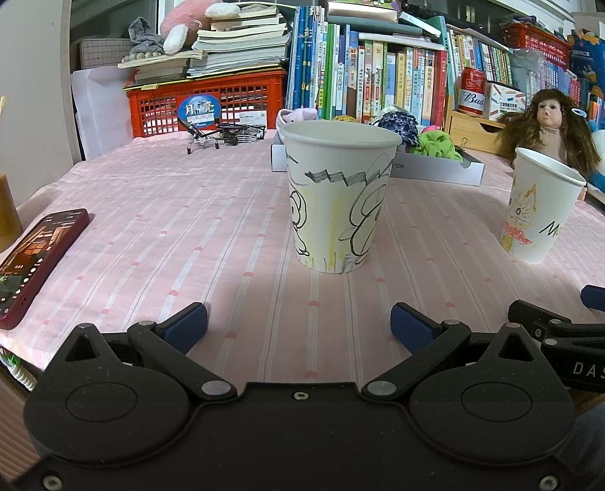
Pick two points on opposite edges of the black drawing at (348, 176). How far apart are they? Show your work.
Physical size ~ 4.1 cm
Endpoints: (312, 180), (383, 173)
Size in the image = sqrt((383 - 312)**2 + (180 - 173)**2) = 71 px
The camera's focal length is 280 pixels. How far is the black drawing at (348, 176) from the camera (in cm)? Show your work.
Depth = focal length * physical size / size in the image = 280 * 4.1 / 71 = 16.2 cm
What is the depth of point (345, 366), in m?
0.128
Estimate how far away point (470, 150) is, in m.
0.556
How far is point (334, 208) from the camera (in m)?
0.161
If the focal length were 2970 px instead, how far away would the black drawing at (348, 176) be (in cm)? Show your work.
Depth = focal length * physical size / size in the image = 2970 * 4.1 / 71 = 171.5 cm
